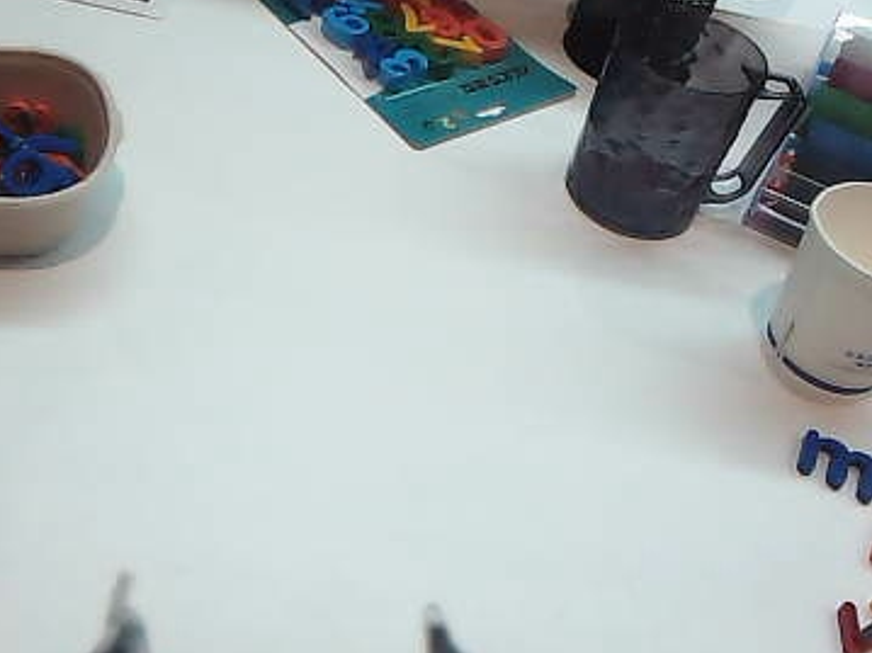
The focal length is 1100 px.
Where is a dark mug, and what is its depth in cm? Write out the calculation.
Position in the image: (657, 137)
Endpoints: (608, 226), (739, 34)
Size in pixels = √((739 - 608)² + (226 - 34)²) = 232 px
Real size ≈ 12.1 cm
Distance = focal length × real size / size in pixels = 1100 × 12.1 / 232 = 57.4 cm
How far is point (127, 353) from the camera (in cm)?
46.9
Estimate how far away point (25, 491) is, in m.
0.41
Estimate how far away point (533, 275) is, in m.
0.55
